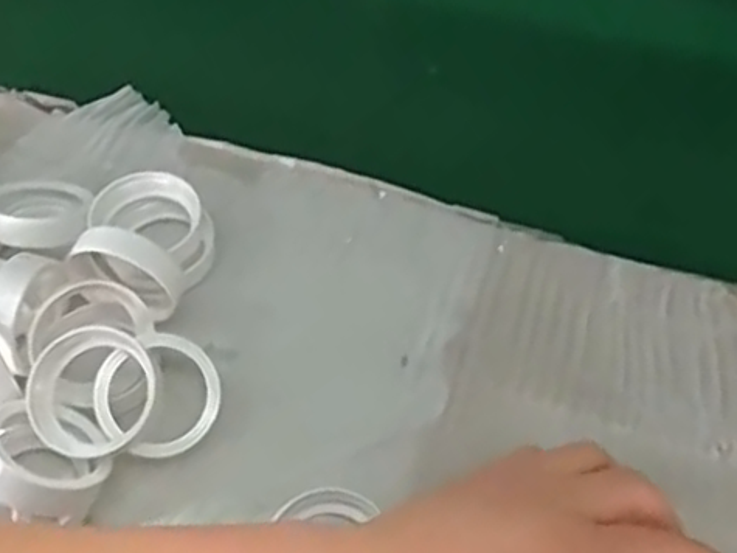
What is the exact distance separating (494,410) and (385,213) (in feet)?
0.41

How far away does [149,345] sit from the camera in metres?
0.40

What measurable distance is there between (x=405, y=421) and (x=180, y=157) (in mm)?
198

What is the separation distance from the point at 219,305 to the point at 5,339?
99 mm

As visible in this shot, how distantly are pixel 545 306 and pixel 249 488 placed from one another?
0.16m

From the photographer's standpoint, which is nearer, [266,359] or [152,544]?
[152,544]

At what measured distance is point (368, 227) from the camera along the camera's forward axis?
1.563 feet

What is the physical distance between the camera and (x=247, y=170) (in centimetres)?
50.2

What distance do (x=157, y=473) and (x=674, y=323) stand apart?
9.72 inches

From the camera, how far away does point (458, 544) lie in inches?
12.15

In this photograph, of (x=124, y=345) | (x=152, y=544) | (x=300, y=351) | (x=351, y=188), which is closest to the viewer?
(x=152, y=544)

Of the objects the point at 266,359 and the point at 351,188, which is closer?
the point at 266,359

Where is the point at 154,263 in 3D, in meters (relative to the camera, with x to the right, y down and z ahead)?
(-0.100, -0.006, 0.434)

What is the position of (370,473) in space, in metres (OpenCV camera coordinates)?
(0.001, 0.084, 0.400)

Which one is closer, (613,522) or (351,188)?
(613,522)

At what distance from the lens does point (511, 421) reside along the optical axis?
1.345ft

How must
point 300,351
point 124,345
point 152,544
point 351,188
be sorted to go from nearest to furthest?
point 152,544 → point 124,345 → point 300,351 → point 351,188

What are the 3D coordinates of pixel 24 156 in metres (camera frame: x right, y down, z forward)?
(-0.186, -0.065, 0.499)

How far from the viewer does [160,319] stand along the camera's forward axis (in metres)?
0.44

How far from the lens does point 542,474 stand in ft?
1.12

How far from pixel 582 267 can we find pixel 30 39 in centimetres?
108.9

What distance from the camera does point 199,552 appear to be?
1.008 ft

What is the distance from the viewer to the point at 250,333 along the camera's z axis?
0.44 metres
